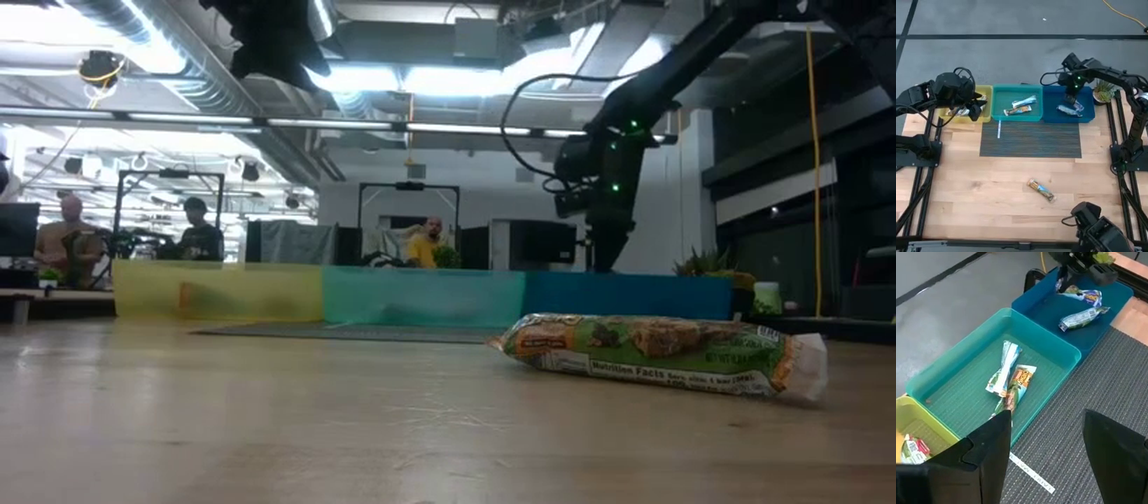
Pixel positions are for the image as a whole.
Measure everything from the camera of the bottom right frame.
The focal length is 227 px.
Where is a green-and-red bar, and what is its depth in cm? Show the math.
Position in the image: (914, 449)
Opposite edges: (901, 449), (928, 449)
Apparent span = 928 - 901 = 27 px
Actual span ≈ 3.9 cm
Depth = focal length * actual span / apparent span = 227 * 3.9 / 27 = 32.8 cm
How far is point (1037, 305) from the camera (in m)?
0.56
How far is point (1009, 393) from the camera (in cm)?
40.6
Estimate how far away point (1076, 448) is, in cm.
38.8
